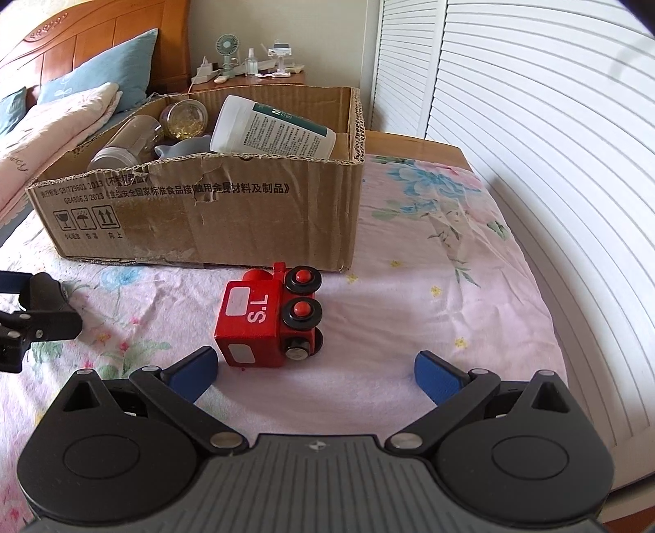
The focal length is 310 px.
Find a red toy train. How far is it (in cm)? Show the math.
Pixel: (269, 317)
Edge pixels: (218, 315), (322, 314)
Span in pixels = √((322 - 218)² + (315 - 314)²) = 104 px
True span ≈ 4.9 cm
Depth = focal length × true span / span in pixels = 310 × 4.9 / 104 = 14.6 cm
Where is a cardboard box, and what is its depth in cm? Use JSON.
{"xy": [208, 208], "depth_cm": 15.9}
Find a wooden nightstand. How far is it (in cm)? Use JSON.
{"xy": [297, 78], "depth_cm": 98.5}
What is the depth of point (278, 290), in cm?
14.9
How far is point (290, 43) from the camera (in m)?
1.079
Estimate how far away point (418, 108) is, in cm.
74.3
